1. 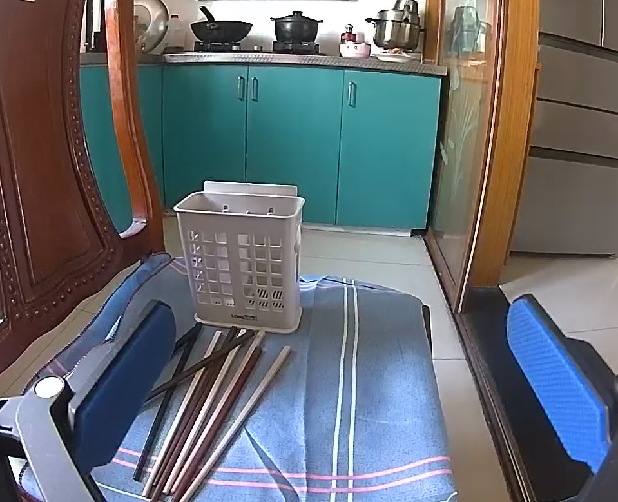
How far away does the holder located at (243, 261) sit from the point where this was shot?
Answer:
roughly 44.1 cm
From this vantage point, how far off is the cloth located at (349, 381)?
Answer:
roughly 39.6 cm
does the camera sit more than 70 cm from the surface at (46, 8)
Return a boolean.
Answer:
false
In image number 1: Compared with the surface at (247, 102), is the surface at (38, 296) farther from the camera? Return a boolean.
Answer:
false
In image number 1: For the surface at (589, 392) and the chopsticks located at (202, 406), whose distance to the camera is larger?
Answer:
the chopsticks located at (202, 406)
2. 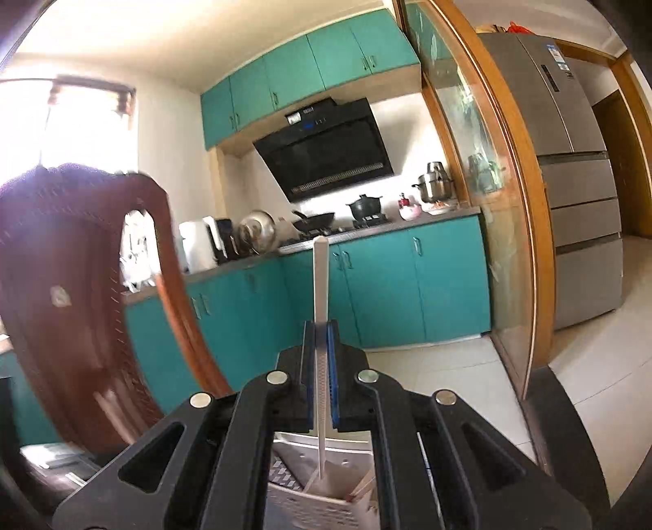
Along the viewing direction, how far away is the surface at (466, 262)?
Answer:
roughly 123.6 cm
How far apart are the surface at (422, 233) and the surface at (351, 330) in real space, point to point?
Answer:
roughly 72.9 cm
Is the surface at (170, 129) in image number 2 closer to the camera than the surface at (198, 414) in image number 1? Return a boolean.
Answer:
false
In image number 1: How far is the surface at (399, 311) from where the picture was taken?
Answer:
roughly 50.9 cm
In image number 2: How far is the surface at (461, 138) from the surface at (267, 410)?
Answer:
roughly 157.7 cm
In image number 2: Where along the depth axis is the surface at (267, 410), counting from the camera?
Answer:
roughly 6.6 cm
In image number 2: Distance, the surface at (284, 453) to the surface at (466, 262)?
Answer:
roughly 133.2 cm
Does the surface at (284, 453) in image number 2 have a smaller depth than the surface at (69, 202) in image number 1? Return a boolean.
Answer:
true
